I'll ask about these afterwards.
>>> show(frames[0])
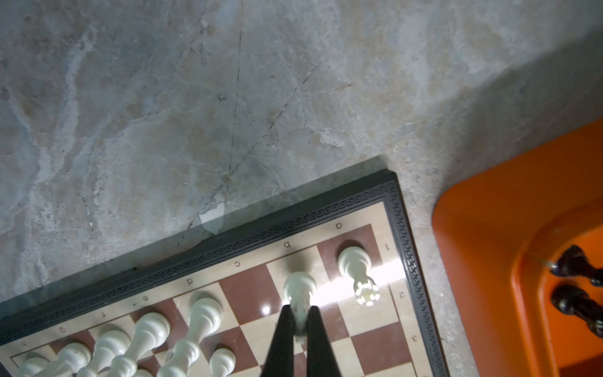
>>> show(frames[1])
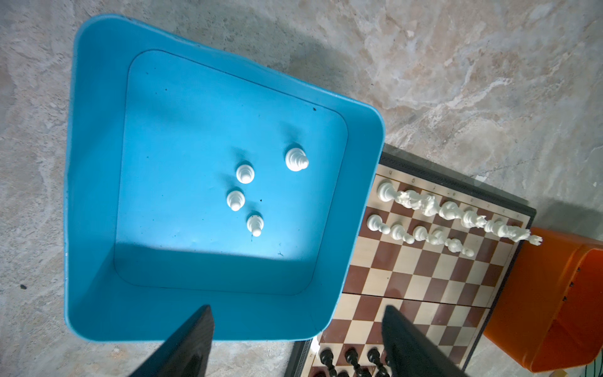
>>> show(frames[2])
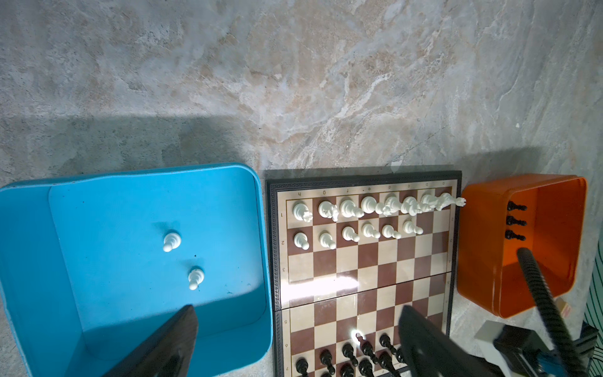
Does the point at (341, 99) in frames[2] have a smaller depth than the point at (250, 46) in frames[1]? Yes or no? no
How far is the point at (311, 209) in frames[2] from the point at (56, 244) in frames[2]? 9.7 in
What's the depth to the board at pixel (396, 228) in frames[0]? 4.6 in
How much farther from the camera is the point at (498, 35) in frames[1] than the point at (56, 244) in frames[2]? 1.3 in
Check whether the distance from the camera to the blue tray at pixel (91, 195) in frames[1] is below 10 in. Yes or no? yes
